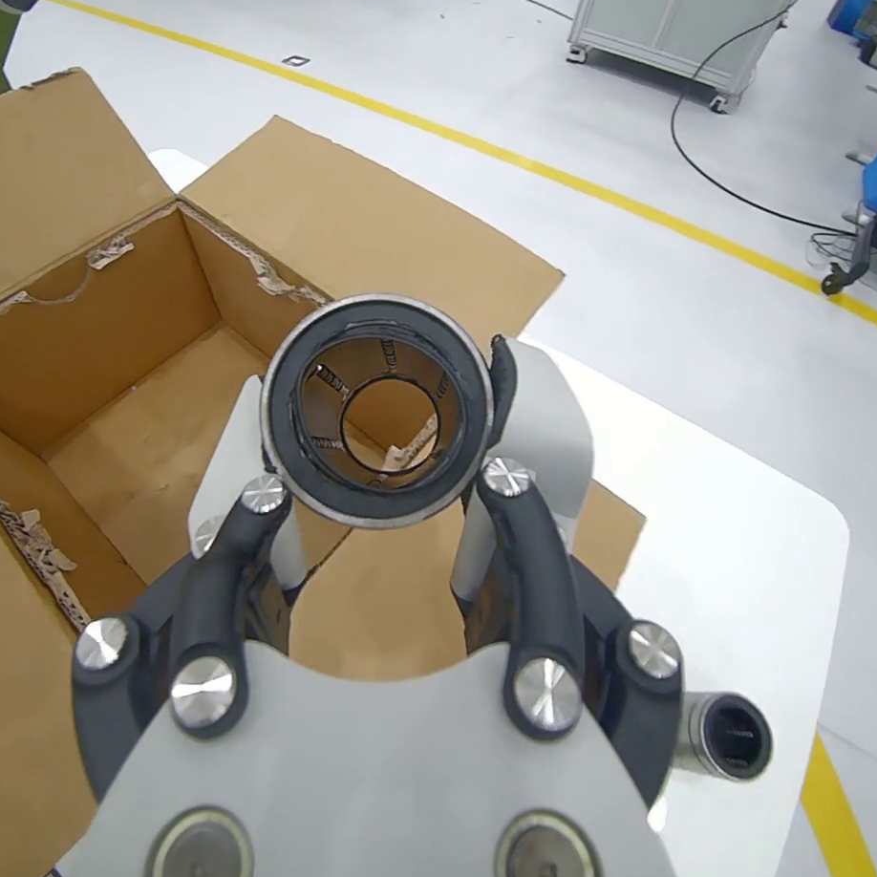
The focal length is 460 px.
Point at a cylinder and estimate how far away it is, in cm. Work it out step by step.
Pixel: (732, 745)
Opposite edges: (717, 776), (733, 694)
Size in the image = sqrt((733 - 717)^2 + (776 - 694)^2) = 84 px
Real size: about 5.0 cm
Depth = focal length * real size / size in the image = 460 * 5.0 / 84 = 27.4 cm
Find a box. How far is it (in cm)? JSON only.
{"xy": [78, 322], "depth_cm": 36.8}
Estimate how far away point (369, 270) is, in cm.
33.2
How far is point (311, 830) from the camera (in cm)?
4.7
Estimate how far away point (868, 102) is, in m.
2.52
